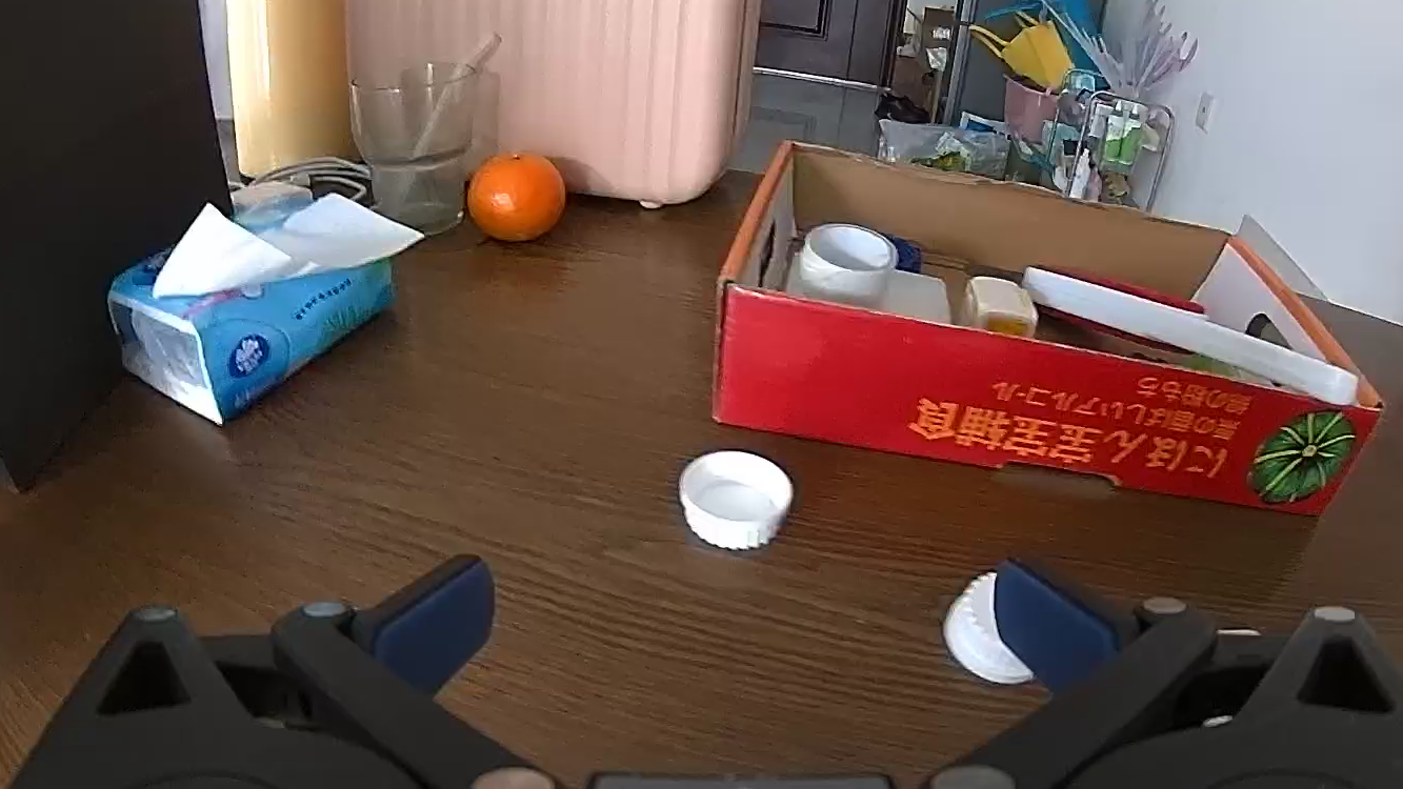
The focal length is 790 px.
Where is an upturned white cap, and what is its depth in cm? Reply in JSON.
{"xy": [735, 500], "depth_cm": 30.6}
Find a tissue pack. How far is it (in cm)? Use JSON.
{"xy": [248, 321], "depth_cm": 32.0}
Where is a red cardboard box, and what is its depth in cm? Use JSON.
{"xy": [1027, 405], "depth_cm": 32.8}
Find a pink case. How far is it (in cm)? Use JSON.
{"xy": [554, 26], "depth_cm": 49.4}
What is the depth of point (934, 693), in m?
0.247
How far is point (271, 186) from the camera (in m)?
0.496
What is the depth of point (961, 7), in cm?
281.1
